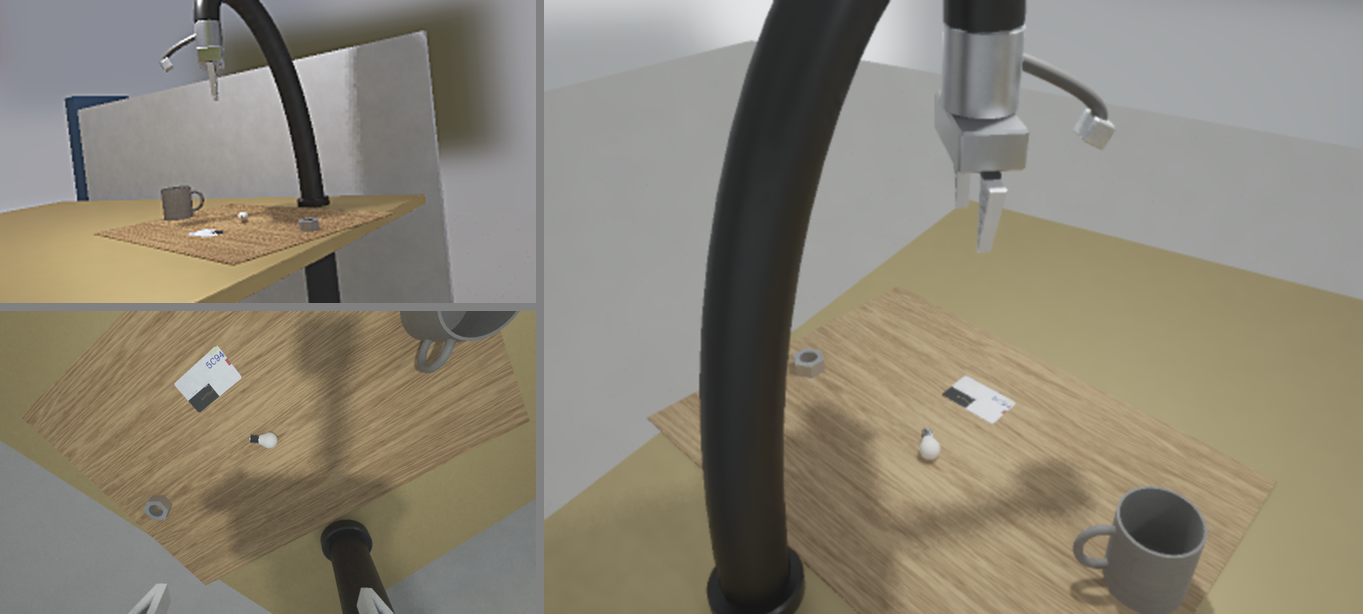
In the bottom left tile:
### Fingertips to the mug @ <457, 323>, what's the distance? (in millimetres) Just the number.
398

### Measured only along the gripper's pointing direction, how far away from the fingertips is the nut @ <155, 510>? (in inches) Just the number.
12.0

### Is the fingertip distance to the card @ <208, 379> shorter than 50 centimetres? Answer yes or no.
Yes.

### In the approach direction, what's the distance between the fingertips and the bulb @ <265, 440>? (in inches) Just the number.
11.2

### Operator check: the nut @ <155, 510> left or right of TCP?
left

